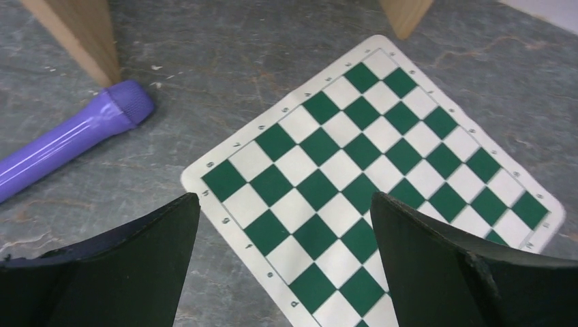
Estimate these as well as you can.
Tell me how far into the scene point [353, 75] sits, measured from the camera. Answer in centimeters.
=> 38.8 cm
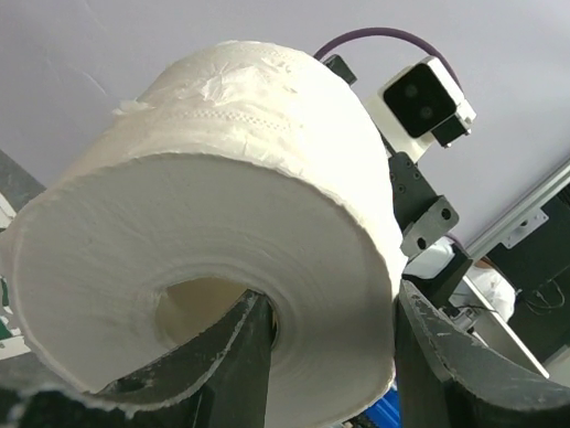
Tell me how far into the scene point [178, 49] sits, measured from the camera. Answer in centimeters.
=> 78.0 cm
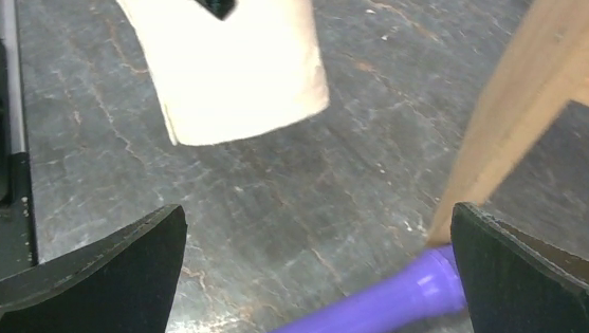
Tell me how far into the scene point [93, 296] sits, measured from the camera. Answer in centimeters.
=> 9.3 cm
